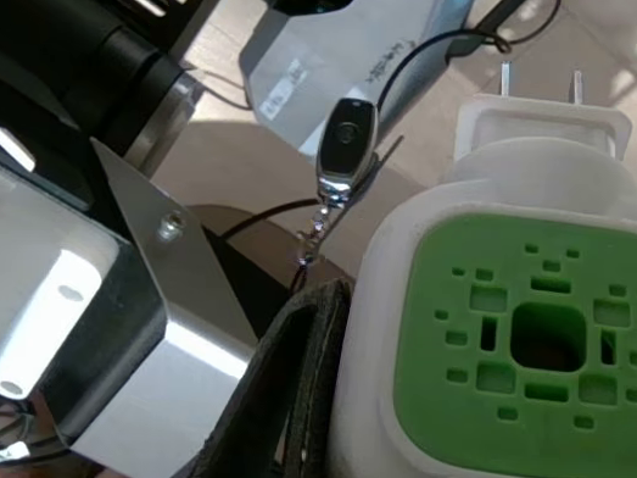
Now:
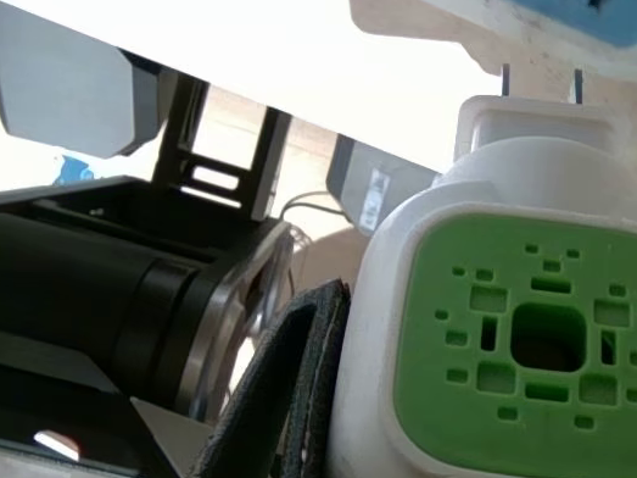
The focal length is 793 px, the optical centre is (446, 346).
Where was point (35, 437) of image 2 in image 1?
out of view
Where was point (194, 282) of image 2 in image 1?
[157, 62]
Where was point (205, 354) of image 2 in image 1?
[155, 137]
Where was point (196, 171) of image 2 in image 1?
out of view
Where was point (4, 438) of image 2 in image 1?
out of view
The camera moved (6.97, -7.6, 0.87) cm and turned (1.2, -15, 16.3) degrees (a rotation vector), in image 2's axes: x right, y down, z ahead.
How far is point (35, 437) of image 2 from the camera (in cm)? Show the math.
In image 1: out of view, so can't triangulate
Depth ≈ 34.9 cm
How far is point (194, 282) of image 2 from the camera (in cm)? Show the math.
In image 1: (157, 62)
Lens distortion: small
Without the rotation = (157, 62) rotated by (-1.2, 15, -16.3) degrees = (315, 156)
Disparity in y = 156 − 282 = -126 px
Pixels from centre = 156 − 346 = -190 px
Depth = (focal length × move down − pixels from centre × move ahead) / disparity = (793 × (-7.6) − (-190) × 0.87) / (-126) = (-6026.8 − (-165.3)) / (-126) = -5861.5 / (-126) = 46.5 cm
